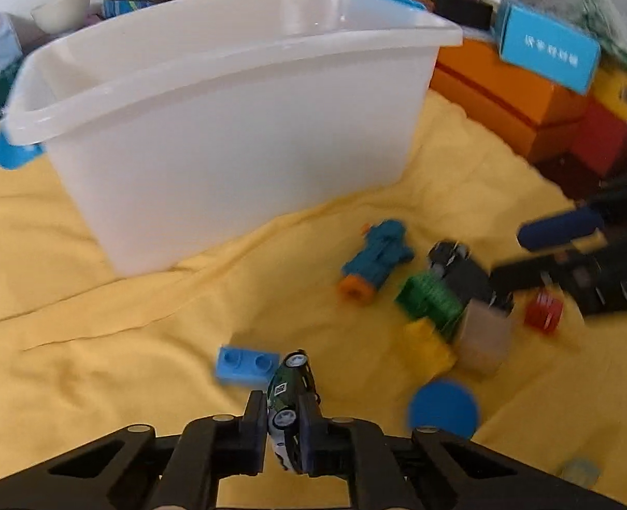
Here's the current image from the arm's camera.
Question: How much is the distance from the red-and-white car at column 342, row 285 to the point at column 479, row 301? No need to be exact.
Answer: Not in this picture

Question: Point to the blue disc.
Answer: column 443, row 410

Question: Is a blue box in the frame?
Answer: Yes

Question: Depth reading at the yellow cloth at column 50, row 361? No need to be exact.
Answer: Approximately 19 cm

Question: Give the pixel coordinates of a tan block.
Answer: column 485, row 340

